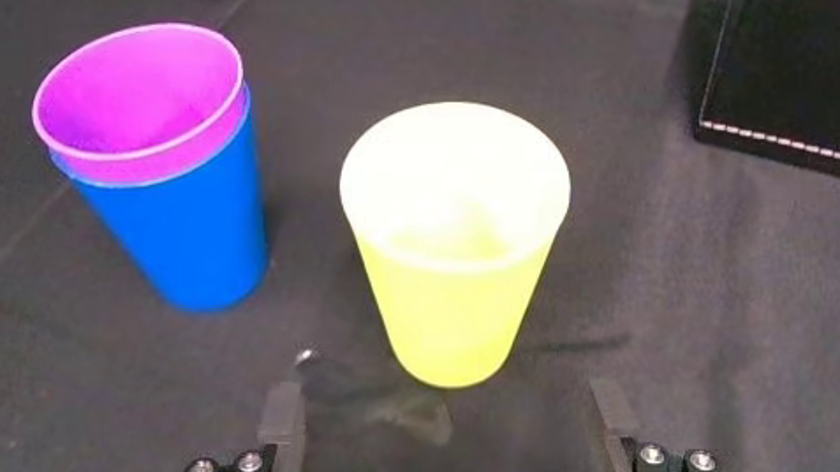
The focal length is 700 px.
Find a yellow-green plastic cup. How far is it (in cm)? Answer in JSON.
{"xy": [453, 189], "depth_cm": 23.1}
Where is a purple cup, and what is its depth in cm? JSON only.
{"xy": [148, 97], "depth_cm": 24.6}
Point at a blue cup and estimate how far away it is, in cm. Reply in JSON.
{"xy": [191, 228], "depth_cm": 22.3}
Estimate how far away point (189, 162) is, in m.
0.203
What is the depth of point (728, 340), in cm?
24.8
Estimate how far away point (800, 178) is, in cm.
30.0
